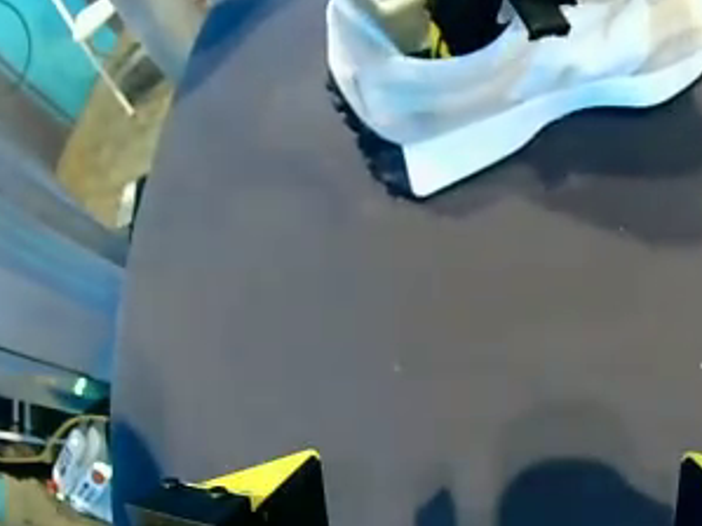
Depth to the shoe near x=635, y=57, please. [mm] roughly 216 millimetres
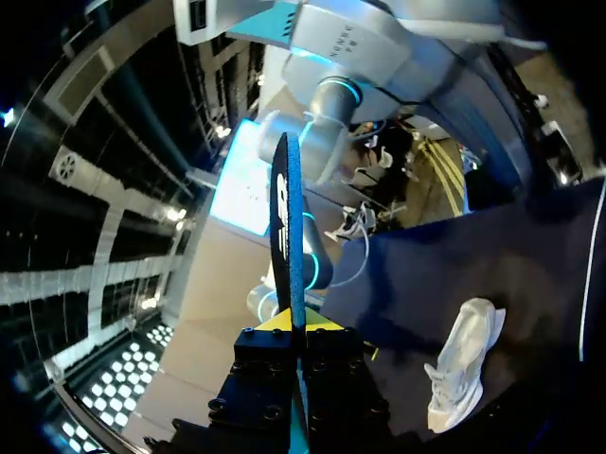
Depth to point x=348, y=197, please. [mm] roughly 2203 millimetres
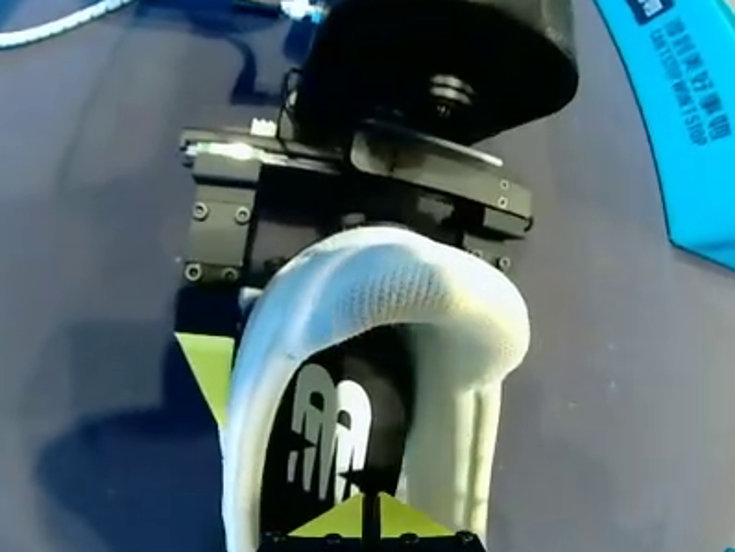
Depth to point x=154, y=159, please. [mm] roughly 169 millimetres
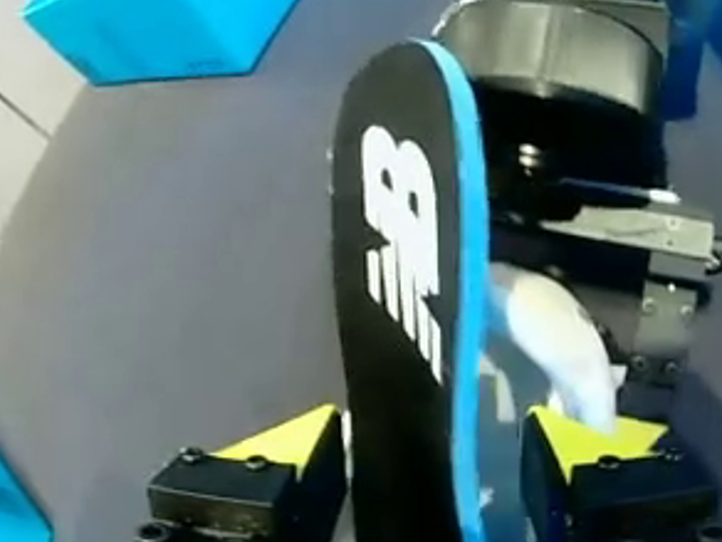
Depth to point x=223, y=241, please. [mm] roughly 347 millimetres
